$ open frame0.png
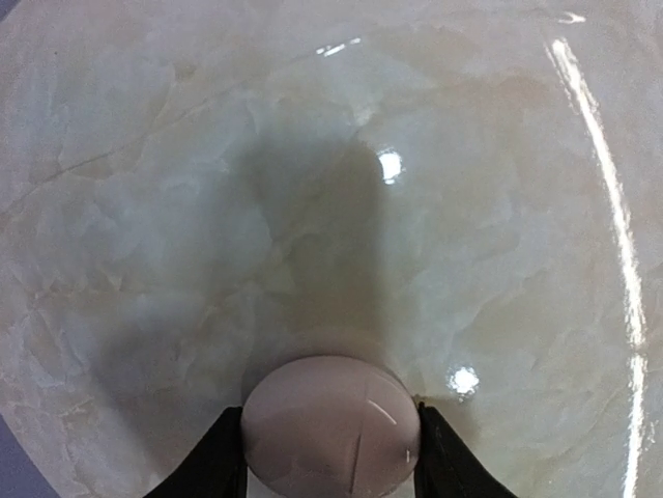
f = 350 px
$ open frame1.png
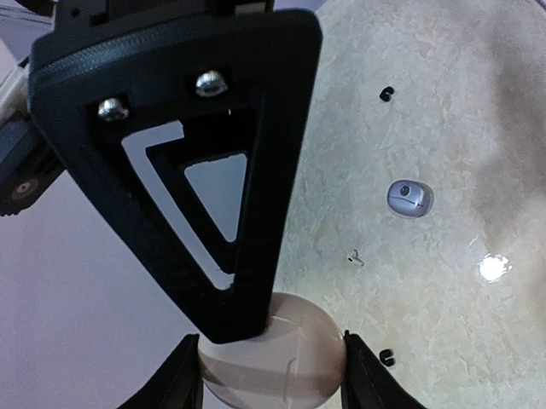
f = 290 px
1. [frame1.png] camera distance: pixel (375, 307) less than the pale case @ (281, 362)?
No.
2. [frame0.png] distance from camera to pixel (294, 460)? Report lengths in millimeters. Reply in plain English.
Looks like 79 mm.
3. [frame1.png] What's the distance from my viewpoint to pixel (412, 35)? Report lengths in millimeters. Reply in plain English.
It's roughly 398 mm from the lens.
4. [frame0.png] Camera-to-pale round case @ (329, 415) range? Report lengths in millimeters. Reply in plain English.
The depth is 80 mm.
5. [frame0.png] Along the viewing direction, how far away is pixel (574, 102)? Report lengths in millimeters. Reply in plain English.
Maybe 79 mm.
